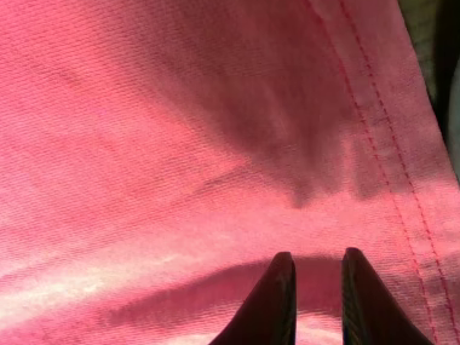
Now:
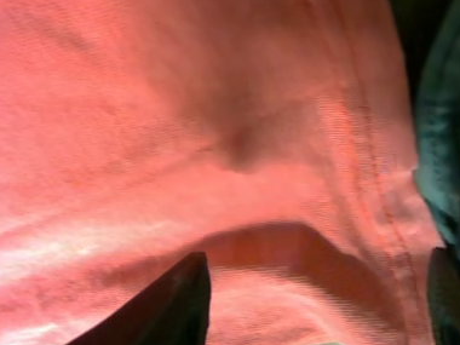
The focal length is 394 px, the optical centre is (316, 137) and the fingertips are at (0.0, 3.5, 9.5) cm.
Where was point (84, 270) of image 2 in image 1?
[91, 309]
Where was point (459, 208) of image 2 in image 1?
out of view
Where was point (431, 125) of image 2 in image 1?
out of view
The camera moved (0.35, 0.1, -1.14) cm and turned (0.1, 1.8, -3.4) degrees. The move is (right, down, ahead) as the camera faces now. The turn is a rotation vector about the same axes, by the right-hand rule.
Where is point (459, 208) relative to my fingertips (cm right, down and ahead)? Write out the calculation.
Same point in image 1: out of view, so can't triangulate
Estimated depth ≈ 11.2 cm
Right of the camera = (x - centre x) * depth / focal length = (459 - 316) * 11.2 / 394 = 4.1 cm
Down from the camera = (y - centre y) * depth / focal length = (208 - 137) * 11.2 / 394 = 2.0 cm
From the fingertips = (right, down, depth) - fingertips = (4.1, 2.0, 11.2) - (0.0, 3.5, 9.5) = (4.1, -1.5, 1.7) cm
Between the fingers? no
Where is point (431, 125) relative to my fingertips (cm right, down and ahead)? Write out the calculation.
Same point in image 1: out of view, so can't triangulate
Estimated depth ≈ 10.8 cm
Right of the camera = (x - centre x) * depth / focal length = (431 - 316) * 10.8 / 394 = 3.2 cm
Down from the camera = (y - centre y) * depth / focal length = (125 - 137) * 10.8 / 394 = -0.3 cm
From the fingertips = (right, down, depth) - fingertips = (3.2, -0.3, 10.8) - (0.0, 3.5, 9.5) = (3.2, -3.8, 1.3) cm
Between the fingers? no
